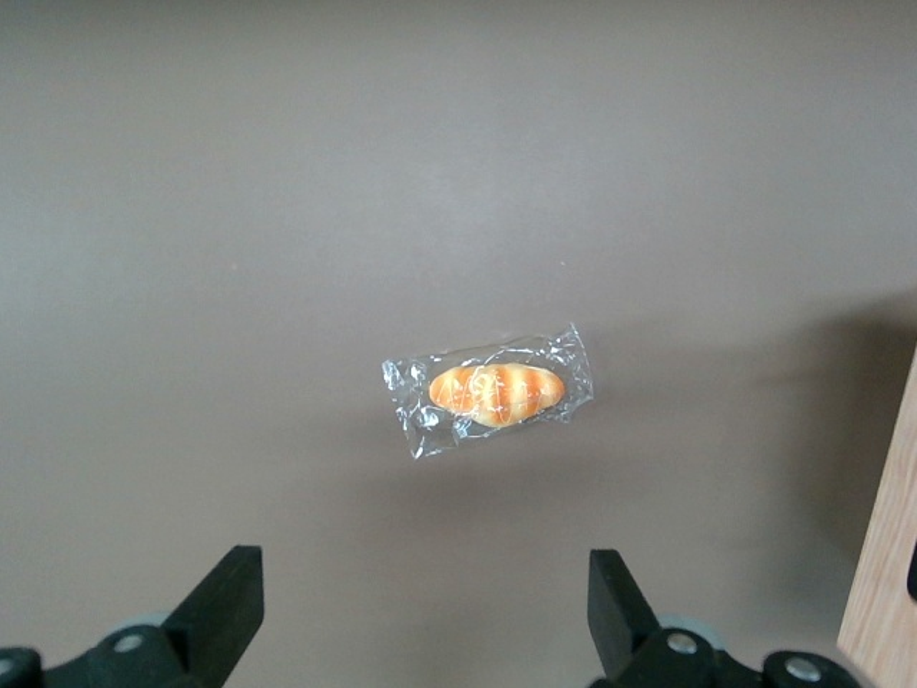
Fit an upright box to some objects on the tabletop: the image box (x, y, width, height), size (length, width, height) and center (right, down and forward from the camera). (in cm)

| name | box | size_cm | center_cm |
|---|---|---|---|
| plastic wrapped bread | [383, 324, 210, 135] | [20.1, 10.1, 3.0] | [3.3, 4.8, 55.4] |

